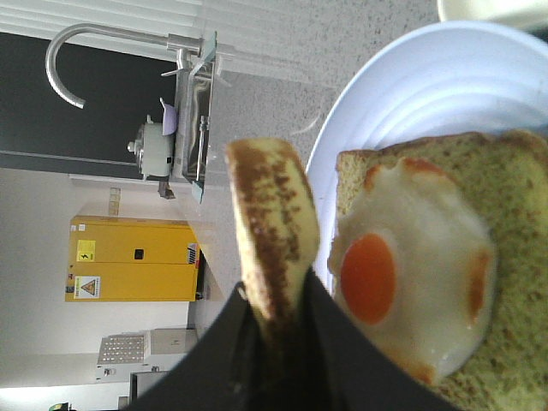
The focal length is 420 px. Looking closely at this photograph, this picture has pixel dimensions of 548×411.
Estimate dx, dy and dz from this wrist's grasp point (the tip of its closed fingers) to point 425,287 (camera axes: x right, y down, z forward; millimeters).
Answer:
(50, 0, 29)

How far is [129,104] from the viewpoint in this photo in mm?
1860

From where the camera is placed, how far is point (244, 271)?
0.095m

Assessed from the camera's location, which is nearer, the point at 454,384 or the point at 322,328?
the point at 322,328

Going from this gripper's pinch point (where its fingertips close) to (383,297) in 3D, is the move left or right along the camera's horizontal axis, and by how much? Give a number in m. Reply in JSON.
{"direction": "right", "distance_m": 0.041}

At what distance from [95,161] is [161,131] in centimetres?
36.0

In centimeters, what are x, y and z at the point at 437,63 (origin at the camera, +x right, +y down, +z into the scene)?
(6.7, -5.3, 17.0)

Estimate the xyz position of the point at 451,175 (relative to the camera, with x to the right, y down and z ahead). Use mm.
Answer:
(63, -7, 147)

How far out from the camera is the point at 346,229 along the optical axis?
8.14 inches

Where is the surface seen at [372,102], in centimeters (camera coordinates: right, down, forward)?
(5.1, -4.7, 21.1)

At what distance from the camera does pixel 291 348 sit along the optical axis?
0.303 ft

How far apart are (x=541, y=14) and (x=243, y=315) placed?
0.477 feet

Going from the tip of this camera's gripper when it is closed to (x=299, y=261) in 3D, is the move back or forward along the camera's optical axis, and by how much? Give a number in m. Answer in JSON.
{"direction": "back", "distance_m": 0.022}

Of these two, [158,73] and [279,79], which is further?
[158,73]

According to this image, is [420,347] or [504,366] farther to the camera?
[420,347]

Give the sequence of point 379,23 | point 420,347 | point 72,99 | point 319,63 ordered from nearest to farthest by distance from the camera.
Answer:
point 420,347, point 379,23, point 319,63, point 72,99

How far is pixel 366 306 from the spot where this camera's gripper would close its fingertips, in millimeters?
71

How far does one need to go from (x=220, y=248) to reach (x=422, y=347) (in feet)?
1.750

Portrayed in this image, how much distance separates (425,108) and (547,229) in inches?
3.77

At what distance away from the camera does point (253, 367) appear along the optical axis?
0.286 feet

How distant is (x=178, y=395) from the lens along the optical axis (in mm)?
65

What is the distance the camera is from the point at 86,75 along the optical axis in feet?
5.940

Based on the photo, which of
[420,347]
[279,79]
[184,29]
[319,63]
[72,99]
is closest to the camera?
[420,347]

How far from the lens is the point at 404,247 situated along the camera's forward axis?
15.8cm

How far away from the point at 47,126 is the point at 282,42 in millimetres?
1671

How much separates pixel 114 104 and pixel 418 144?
1.870 metres

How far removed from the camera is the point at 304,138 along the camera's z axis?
358 mm
